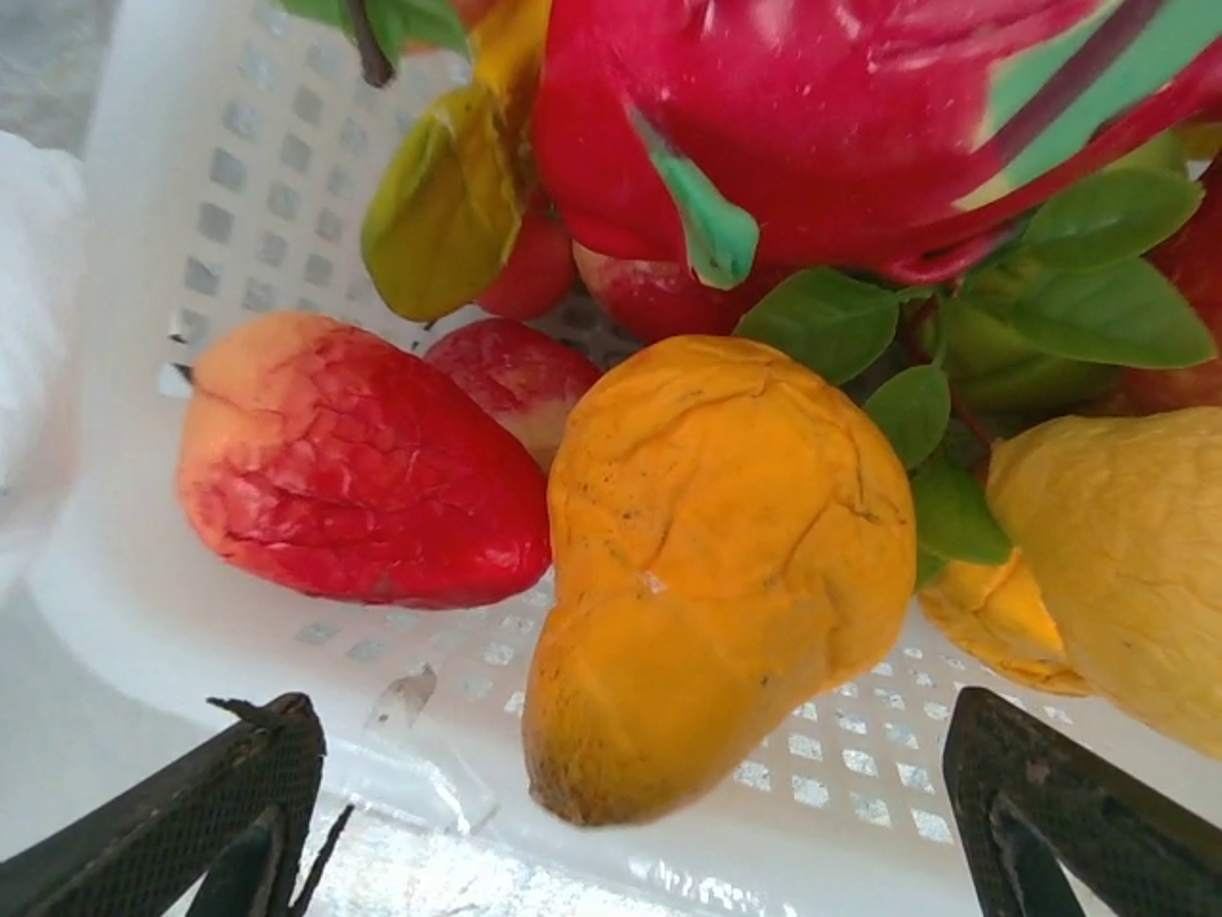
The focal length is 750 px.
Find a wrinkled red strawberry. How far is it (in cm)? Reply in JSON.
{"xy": [365, 469], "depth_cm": 13.0}
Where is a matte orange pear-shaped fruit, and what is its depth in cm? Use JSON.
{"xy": [726, 574], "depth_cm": 10.4}
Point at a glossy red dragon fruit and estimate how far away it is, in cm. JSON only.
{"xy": [820, 115], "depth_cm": 9.7}
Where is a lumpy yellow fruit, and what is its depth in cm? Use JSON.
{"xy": [1129, 574], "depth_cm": 10.5}
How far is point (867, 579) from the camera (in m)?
0.11
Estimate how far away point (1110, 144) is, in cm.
10.6
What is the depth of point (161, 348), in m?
0.14
